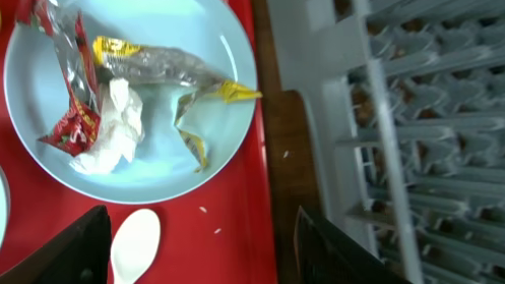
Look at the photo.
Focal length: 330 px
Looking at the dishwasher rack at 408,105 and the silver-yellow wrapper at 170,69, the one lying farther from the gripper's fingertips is the dishwasher rack.
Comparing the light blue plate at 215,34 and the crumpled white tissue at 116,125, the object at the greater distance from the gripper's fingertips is the light blue plate.
